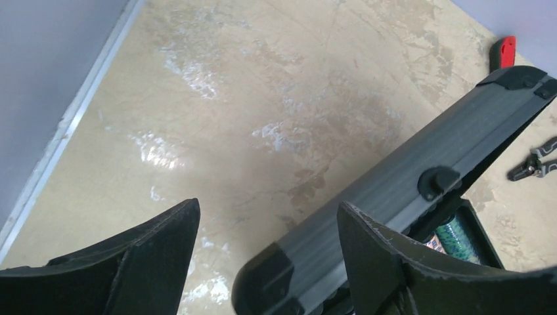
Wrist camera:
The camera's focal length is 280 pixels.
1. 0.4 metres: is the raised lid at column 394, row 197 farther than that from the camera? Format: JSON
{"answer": false}
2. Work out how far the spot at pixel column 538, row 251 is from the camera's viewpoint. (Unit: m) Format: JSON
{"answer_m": 0.526}
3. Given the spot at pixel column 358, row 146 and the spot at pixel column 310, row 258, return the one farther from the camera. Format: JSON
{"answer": "spot at pixel column 358, row 146"}
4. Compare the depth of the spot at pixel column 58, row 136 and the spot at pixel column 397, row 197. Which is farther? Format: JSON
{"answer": "spot at pixel column 58, row 136"}
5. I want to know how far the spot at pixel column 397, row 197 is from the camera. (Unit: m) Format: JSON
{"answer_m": 0.198}
